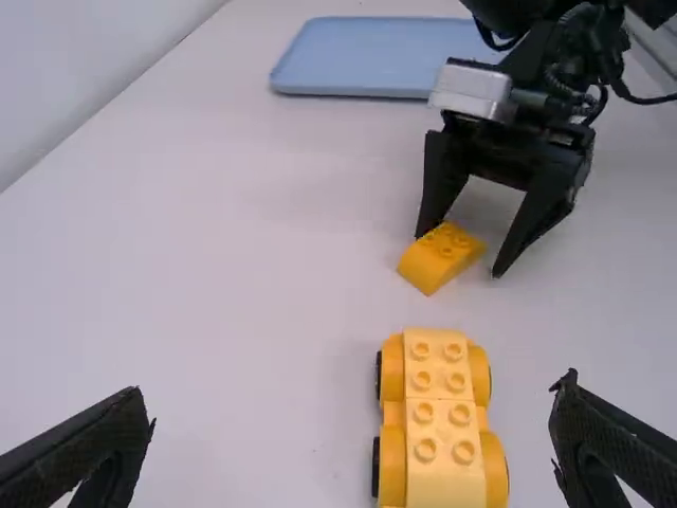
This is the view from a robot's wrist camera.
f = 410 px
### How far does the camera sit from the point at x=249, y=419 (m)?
Roughly 0.227 meters.

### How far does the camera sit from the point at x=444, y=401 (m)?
Roughly 0.190 meters.

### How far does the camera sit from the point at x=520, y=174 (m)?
Roughly 0.296 meters.

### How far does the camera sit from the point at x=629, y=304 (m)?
Roughly 0.275 meters.

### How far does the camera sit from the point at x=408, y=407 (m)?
Roughly 0.189 meters.

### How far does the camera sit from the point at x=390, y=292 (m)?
Roughly 0.287 meters.

